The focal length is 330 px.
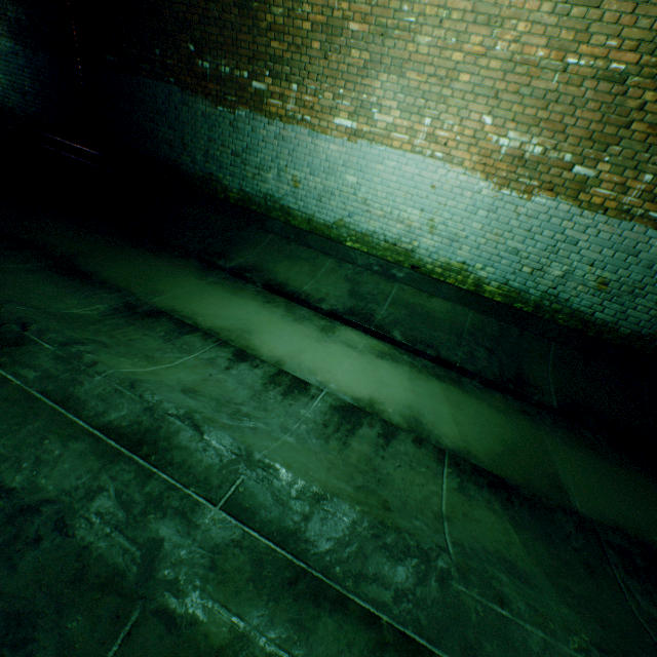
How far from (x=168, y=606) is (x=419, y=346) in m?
3.86

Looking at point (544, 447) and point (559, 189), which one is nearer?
point (544, 447)

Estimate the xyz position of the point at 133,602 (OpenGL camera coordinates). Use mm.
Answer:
(-805, -1132, -1359)

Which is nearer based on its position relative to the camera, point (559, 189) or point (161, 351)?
point (161, 351)

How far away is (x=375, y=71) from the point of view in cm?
464

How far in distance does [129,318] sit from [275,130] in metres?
4.08

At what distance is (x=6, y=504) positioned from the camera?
1540mm

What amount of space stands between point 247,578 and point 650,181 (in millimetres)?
5815

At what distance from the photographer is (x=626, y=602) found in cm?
214

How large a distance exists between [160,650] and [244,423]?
1293 mm

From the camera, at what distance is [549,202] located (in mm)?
4523

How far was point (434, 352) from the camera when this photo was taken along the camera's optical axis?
4.53 m

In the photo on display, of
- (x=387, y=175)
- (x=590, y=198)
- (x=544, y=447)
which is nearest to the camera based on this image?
(x=544, y=447)

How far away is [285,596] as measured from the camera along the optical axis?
1.48 meters

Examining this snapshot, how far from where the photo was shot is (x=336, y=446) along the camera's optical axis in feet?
8.67

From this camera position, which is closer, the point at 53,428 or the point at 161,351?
the point at 53,428

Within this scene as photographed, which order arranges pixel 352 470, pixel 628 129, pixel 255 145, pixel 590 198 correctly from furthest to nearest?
pixel 255 145 > pixel 590 198 > pixel 628 129 > pixel 352 470

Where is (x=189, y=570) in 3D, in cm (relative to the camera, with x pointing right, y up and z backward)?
(-62, -108, -147)

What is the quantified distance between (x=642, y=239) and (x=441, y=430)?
378 cm

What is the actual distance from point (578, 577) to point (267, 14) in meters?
7.24

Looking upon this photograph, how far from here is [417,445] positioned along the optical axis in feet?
9.70

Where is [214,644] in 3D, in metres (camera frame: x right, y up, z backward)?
(-0.45, -1.24, -1.29)

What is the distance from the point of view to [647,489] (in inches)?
134
